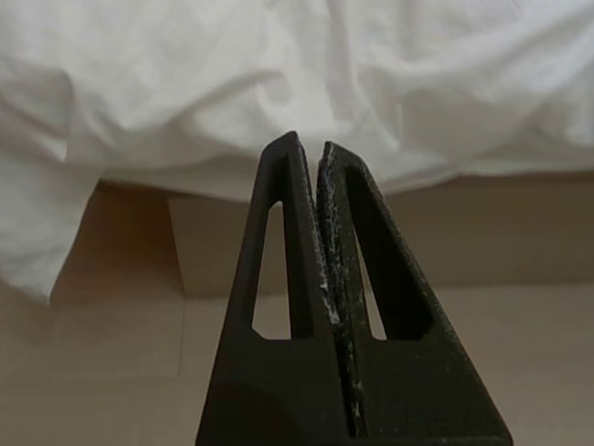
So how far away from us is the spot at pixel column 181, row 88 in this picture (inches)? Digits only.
17.4
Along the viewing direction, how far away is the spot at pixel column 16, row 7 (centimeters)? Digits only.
42.4
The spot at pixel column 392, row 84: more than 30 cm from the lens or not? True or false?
True.
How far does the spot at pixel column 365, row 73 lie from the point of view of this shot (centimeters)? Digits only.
47.3
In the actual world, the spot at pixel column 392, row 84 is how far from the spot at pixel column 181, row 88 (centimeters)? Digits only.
16.8
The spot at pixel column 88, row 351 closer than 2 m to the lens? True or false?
True.
